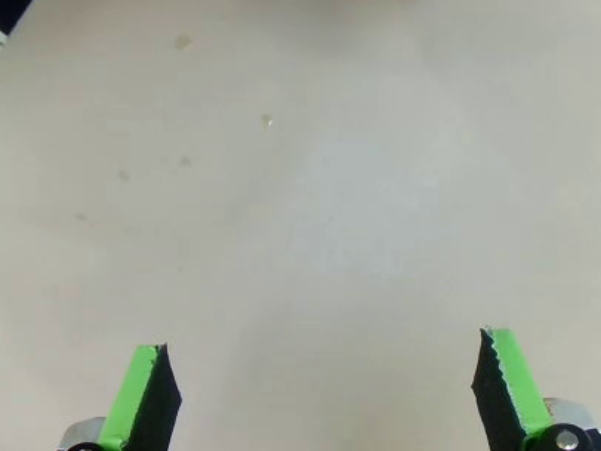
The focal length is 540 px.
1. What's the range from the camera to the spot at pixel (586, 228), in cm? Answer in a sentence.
Along the camera's viewing axis, the spot at pixel (586, 228) is 37.2cm out.
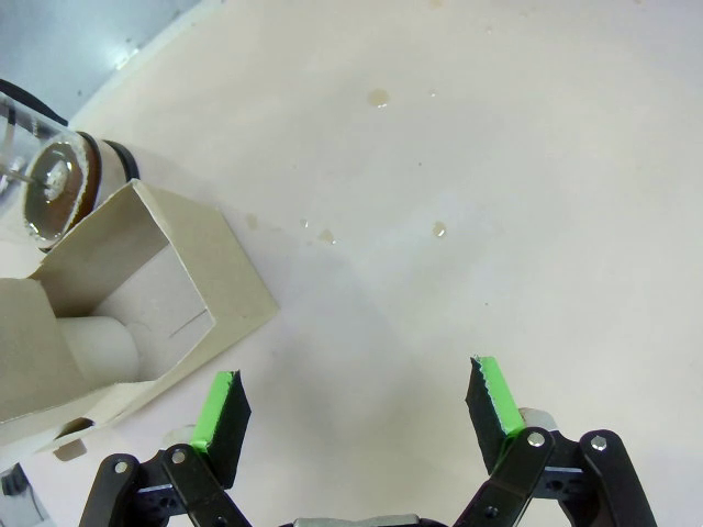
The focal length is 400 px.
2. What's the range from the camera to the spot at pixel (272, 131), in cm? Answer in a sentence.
Along the camera's viewing axis, the spot at pixel (272, 131) is 25.9cm out.
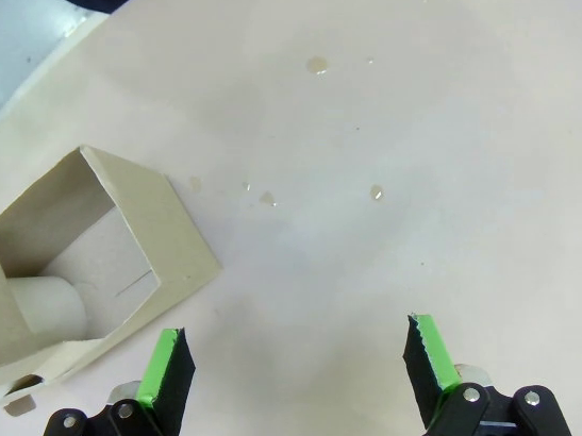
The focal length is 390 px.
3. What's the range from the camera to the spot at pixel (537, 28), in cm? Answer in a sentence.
Along the camera's viewing axis, the spot at pixel (537, 28) is 23.5cm out.
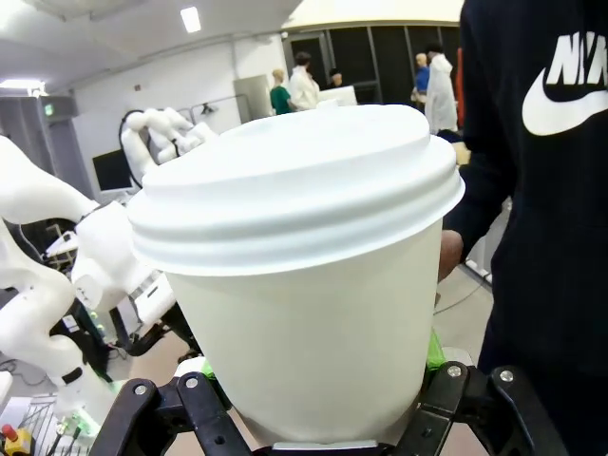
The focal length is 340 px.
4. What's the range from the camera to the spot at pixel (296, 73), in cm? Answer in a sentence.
Along the camera's viewing axis, the spot at pixel (296, 73) is 392.1cm out.
